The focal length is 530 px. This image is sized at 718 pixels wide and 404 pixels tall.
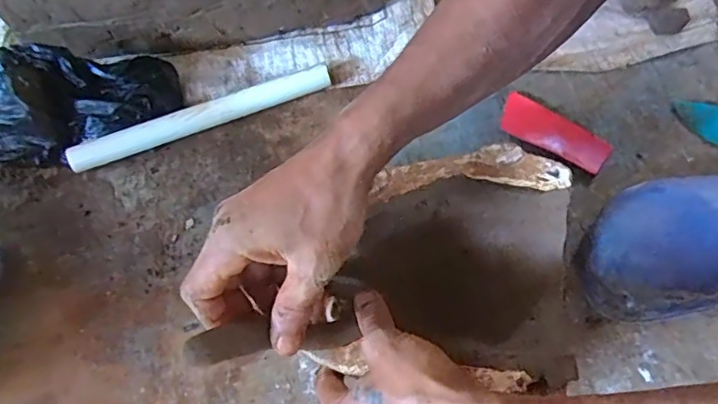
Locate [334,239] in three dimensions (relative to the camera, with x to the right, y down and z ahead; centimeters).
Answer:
(-1.4, 2.2, 30.7)

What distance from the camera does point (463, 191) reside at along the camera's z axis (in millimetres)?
419

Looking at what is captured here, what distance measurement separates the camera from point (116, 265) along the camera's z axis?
0.482 meters

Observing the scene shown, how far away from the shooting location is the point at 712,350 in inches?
17.05

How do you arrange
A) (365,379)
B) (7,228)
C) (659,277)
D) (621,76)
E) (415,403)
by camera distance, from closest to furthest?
(415,403)
(365,379)
(659,277)
(7,228)
(621,76)

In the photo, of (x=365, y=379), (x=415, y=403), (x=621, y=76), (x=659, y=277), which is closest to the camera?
(x=415, y=403)

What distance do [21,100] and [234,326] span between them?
1.130 ft

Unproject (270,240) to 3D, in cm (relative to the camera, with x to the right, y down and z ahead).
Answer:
(-5.1, 2.2, 30.6)

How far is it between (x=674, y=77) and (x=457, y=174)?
30.1 centimetres

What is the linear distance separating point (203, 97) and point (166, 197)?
0.116 metres

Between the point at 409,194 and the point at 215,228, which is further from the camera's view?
the point at 409,194

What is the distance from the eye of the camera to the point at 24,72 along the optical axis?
493 millimetres

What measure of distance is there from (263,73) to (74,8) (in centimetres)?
19.3

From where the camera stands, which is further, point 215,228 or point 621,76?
point 621,76

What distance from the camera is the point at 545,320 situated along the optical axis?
40.7 centimetres

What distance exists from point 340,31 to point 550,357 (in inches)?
16.32

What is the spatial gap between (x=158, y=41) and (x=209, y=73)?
0.214 ft

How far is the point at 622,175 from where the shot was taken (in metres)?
0.505

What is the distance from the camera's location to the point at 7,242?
0.499m

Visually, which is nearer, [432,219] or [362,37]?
[432,219]

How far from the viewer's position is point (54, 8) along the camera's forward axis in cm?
52.1

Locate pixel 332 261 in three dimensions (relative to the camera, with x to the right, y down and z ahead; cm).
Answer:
(-1.6, 3.5, 30.8)

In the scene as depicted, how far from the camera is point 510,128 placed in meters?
0.534
